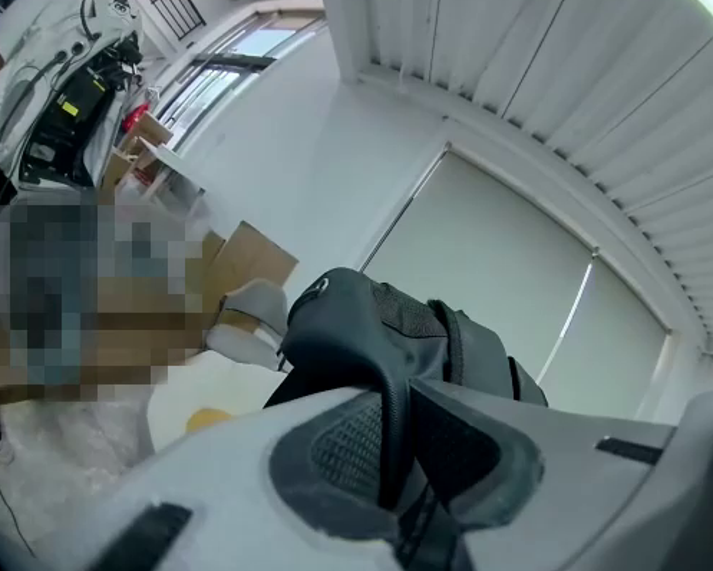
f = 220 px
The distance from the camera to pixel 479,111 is 129 cm.
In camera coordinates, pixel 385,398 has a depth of 9 cm.
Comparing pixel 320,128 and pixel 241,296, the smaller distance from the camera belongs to pixel 241,296.
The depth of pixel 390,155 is 150 cm.
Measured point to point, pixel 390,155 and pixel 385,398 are 178 cm apart.
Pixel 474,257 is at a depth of 149 cm.
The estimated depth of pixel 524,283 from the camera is 139 cm.
